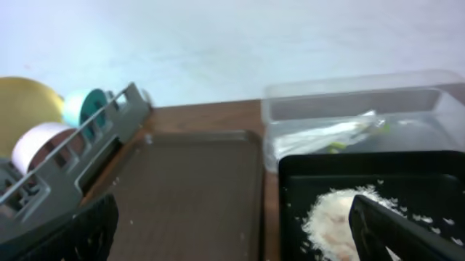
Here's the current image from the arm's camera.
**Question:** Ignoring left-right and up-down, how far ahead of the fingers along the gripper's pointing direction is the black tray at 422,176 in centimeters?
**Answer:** 22.1cm.

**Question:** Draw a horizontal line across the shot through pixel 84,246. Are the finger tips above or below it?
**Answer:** The finger tips appear above pixel 84,246 in the shot.

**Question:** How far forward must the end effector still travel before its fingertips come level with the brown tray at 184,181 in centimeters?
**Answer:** 27.5cm forward.

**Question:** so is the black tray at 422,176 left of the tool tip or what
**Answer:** No.

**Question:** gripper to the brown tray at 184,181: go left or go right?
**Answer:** For the brown tray at 184,181, it's left.

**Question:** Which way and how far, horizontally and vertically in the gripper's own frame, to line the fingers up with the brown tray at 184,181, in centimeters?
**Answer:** The gripper should go 8.4cm left and 19.1cm down.

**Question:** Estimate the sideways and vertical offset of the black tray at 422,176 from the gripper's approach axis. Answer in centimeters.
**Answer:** You'd move 28.8cm right and 14.0cm down.

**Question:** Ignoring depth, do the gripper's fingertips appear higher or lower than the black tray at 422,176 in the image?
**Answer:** The gripper's fingertips are lower in the image.

